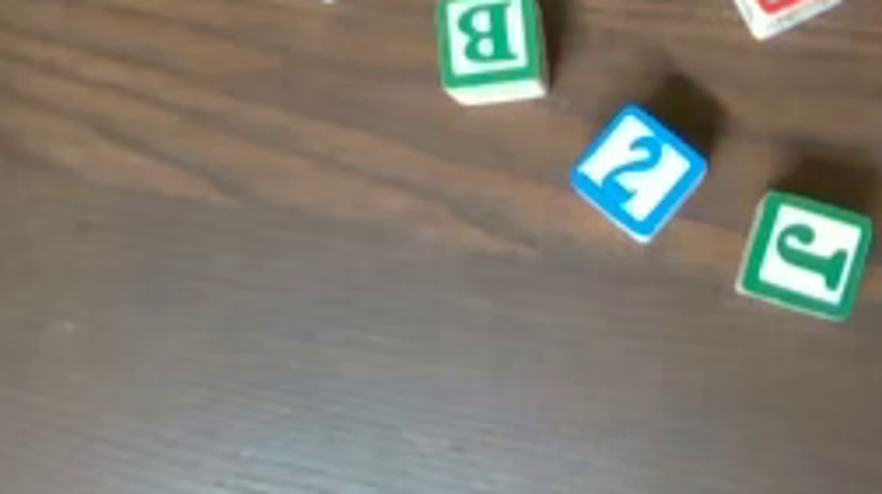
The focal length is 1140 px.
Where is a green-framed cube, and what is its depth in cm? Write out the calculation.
Position in the image: (803, 268)
Edge pixels: (749, 238), (863, 273)
Size in pixels = sqrt((863 - 749)**2 + (273 - 238)**2) = 119 px
Physical size ~ 3.2 cm
Distance = focal length * physical size / size in pixels = 1140 * 3.2 / 119 = 30.7 cm
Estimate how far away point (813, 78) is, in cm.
35.4
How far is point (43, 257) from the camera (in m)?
0.41
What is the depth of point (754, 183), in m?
0.35
